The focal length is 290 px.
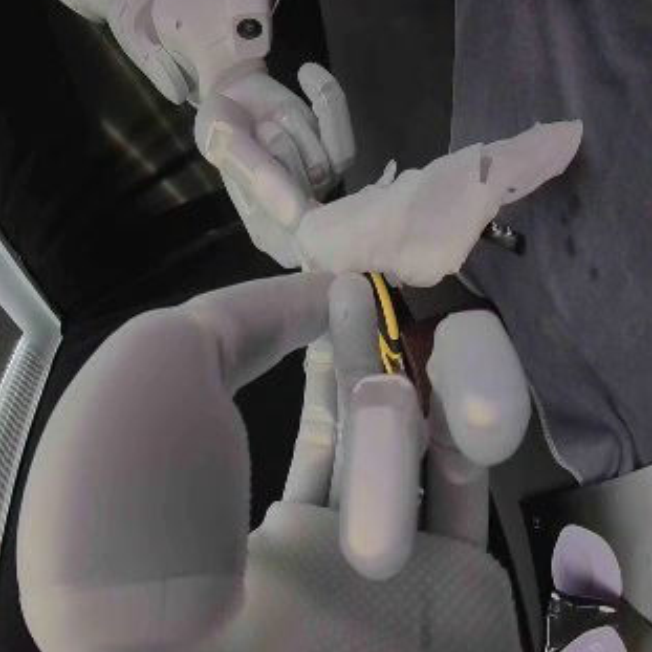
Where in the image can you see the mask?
(435, 212)

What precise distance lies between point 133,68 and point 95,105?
169mm

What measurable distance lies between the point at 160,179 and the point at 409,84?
2.962ft

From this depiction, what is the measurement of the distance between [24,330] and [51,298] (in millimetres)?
224

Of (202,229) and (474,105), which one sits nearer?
(474,105)

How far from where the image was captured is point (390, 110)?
1.250ft

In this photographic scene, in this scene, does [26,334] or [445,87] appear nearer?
[445,87]

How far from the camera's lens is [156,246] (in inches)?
40.52

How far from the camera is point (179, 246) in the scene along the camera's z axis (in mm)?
1067

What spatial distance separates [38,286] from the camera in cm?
90.6

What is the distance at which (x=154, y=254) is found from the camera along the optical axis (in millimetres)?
1049

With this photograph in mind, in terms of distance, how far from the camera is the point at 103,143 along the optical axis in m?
0.714

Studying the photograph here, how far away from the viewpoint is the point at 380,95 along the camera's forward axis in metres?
0.395

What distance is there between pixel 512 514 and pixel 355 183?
574 mm

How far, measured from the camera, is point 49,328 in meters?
0.955

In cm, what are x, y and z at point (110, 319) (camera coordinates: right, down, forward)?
(-98.9, -5.1, 106.8)

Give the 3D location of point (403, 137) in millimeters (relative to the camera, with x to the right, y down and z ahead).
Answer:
(116, -214, 375)

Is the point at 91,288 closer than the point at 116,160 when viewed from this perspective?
No

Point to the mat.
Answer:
(623, 204)
